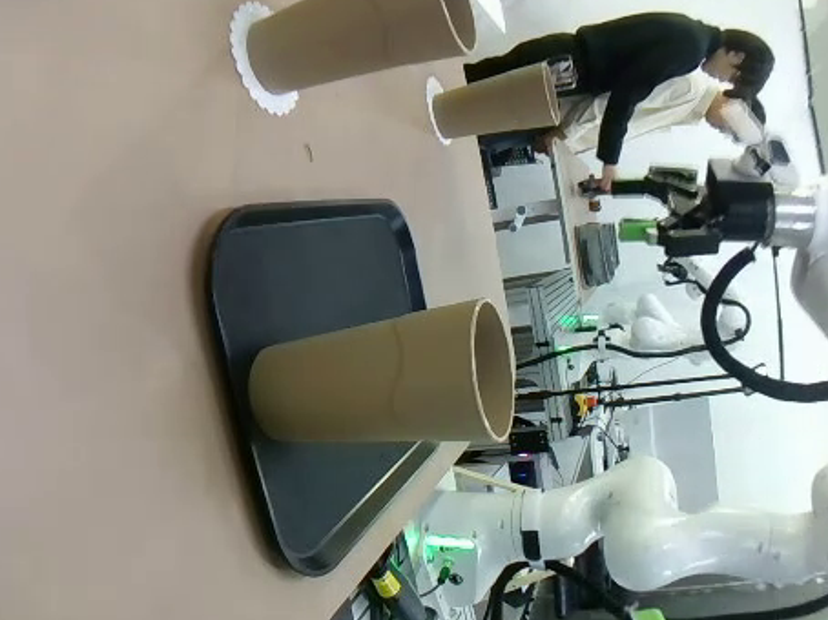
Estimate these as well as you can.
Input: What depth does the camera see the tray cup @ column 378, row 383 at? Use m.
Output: Depth: 0.38 meters.
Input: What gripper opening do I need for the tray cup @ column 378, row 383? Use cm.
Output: Maybe 7 centimeters.
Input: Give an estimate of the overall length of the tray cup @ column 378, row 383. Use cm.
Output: Probably 17 centimeters.
